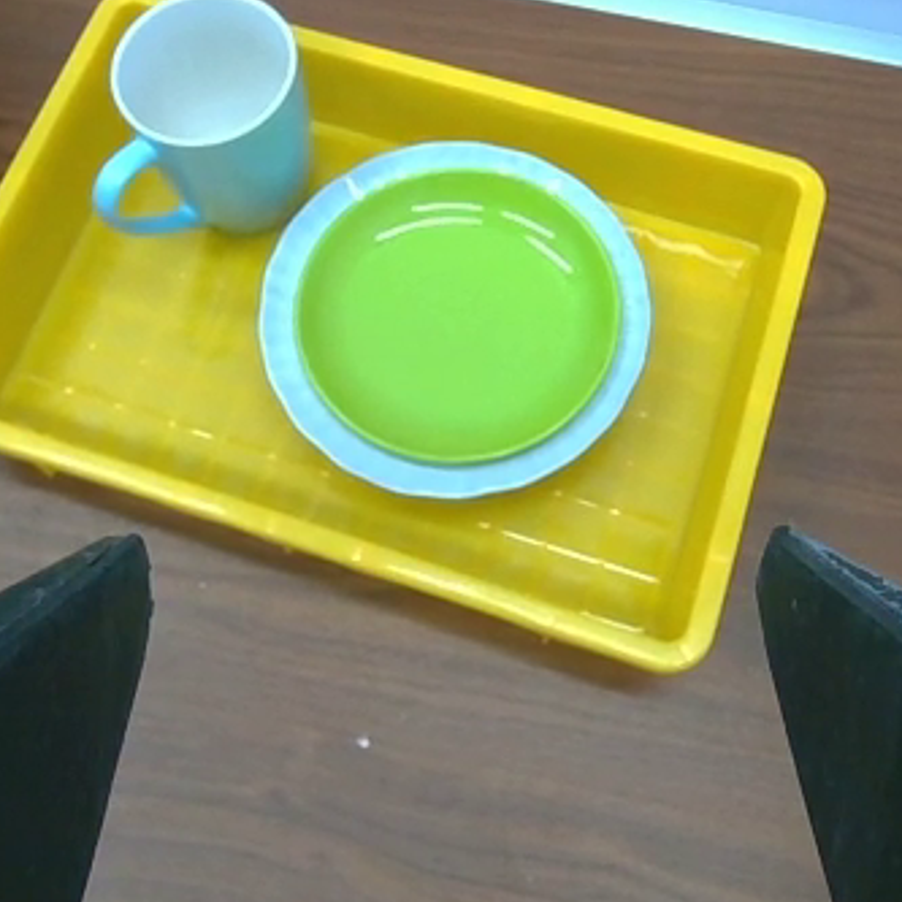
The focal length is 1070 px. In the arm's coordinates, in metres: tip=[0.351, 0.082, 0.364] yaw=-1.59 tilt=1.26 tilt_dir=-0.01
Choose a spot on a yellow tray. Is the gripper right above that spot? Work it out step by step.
Yellow tray: at (88, 350)
Going straight down, the gripper lands at: (480, 765)
Error right in the image: about -0.199 m
Error up in the image: about 0.199 m
Image right, in the arm's axes = (cos(yaw), sin(yaw)) = (cos(-1.59), sin(-1.59)) = (-0.019, -1.000)
Image up, in the arm's axes = (-sin(yaw), cos(yaw)) = (1.000, -0.019)
Move = error right * image right + error up * image up = -0.199 * (-0.019, -1.000) + 0.199 * (1.000, -0.019) = (0.203, 0.195) m
Target = tip + move = (0.351, 0.082) + (0.203, 0.195) = (0.554, 0.277) m
Distance to move = sqrt(0.203^2 + 0.195^2) = 0.281 m
Lined up (within 0.02 m)? 0.281 >= 0.02, so no
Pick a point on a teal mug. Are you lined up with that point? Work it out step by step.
Teal mug: at (207, 79)
Going straight down, the gripper lands at: (480, 765)
Error right in the image: about -0.123 m
Error up in the image: about 0.290 m
Image right, in the arm's axes = (cos(yaw), sin(yaw)) = (cos(-1.59), sin(-1.59)) = (-0.019, -1.000)
Image up, in the arm's axes = (-sin(yaw), cos(yaw)) = (1.000, -0.019)
Move = error right * image right + error up * image up = -0.123 * (-0.019, -1.000) + 0.290 * (1.000, -0.019) = (0.292, 0.117) m
Target = tip + move = (0.351, 0.082) + (0.292, 0.117) = (0.643, 0.199) m
Distance to move = sqrt(0.292^2 + 0.117^2) = 0.315 m
Lined up (within 0.02 m)? 0.315 >= 0.02, so no
